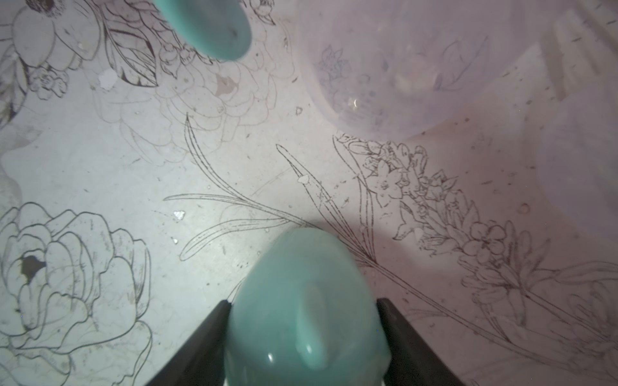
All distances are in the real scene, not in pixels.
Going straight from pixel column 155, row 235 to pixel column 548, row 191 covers 22.2cm.
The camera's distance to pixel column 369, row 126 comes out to 12.3cm.
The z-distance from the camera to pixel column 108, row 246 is 12.8cm.
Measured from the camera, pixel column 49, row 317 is 12.9cm away.
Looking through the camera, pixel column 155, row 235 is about 12.7cm away.
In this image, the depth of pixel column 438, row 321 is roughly 12.0cm.
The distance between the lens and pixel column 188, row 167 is 12.7cm.
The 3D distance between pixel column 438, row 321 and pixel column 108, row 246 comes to 19.3cm.
